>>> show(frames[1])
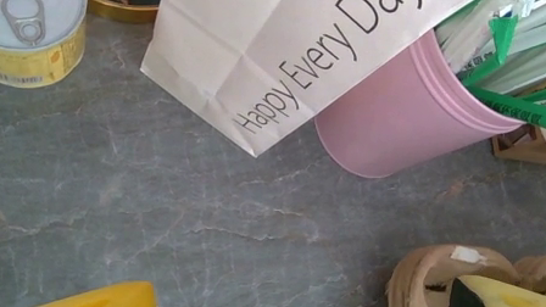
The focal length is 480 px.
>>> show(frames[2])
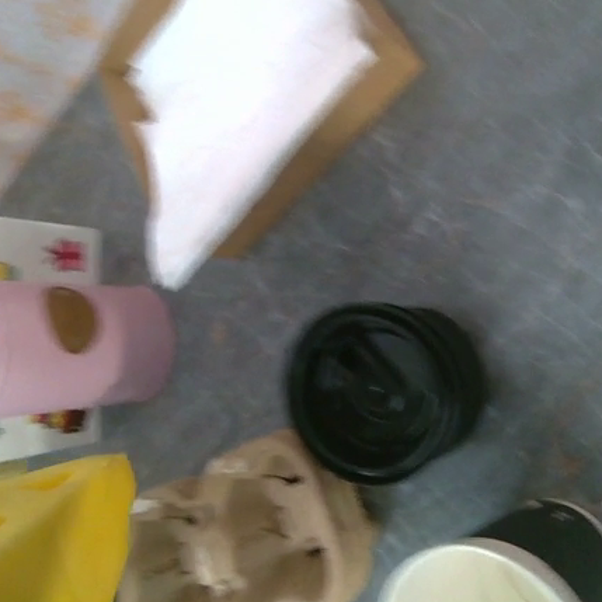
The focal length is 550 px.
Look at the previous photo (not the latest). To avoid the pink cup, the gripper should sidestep left.
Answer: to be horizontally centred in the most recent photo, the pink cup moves right.
